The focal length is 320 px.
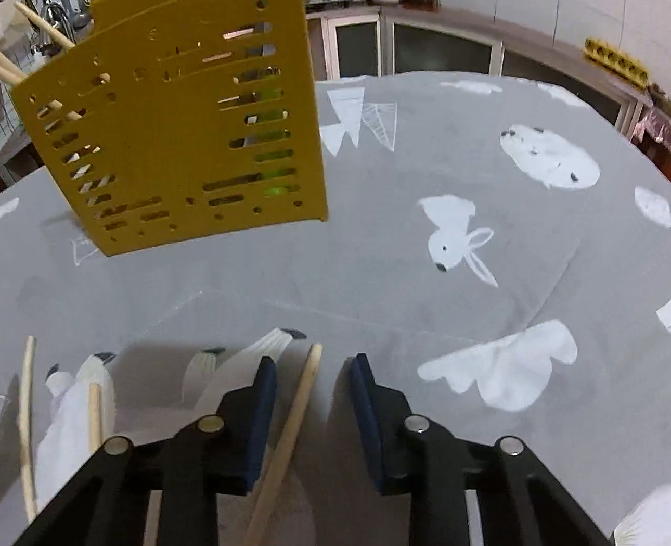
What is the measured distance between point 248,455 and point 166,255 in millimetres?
139

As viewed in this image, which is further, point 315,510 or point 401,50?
point 401,50

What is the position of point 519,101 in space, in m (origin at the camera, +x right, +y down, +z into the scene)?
(0.215, -0.196, 0.284)

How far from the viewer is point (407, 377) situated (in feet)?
0.396

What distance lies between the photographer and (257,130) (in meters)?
0.134

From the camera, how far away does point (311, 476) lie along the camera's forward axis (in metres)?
0.098

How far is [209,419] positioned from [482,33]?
4.178ft

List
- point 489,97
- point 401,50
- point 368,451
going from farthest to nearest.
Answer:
point 401,50
point 489,97
point 368,451

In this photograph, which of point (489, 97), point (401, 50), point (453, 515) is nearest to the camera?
point (453, 515)

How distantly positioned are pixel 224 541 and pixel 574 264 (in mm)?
217

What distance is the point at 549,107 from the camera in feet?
0.939

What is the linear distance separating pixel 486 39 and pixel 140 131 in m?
1.202

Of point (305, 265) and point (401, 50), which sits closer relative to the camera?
point (305, 265)

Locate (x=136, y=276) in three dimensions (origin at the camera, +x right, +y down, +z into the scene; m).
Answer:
(-0.115, 0.002, 0.160)

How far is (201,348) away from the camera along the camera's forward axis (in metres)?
0.131

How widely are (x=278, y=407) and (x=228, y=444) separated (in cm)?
4.7

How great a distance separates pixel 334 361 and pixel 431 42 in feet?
4.438

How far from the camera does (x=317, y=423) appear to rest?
111mm

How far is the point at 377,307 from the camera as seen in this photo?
0.461ft

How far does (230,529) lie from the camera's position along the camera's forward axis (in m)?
0.083

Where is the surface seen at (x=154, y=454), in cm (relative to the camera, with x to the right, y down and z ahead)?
(-4.7, 4.8, 6.4)

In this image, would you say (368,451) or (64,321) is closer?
(368,451)

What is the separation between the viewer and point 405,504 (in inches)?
3.54
